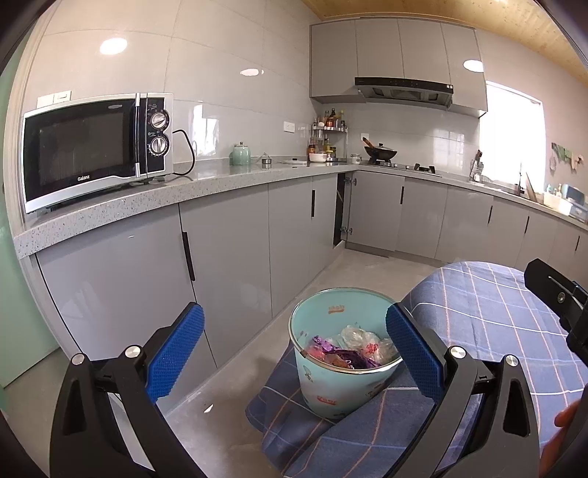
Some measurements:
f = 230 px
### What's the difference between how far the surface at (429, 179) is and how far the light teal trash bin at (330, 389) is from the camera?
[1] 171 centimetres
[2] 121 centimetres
2

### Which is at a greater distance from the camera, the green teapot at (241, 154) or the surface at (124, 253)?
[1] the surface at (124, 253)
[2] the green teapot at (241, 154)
2

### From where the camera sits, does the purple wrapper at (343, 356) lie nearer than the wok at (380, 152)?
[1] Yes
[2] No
1

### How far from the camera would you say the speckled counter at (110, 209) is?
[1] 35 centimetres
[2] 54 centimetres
1

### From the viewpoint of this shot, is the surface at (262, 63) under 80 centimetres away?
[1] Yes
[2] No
2

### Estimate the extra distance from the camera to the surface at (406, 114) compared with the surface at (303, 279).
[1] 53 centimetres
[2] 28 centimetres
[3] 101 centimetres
1

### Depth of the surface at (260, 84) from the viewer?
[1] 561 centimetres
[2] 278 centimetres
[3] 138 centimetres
3

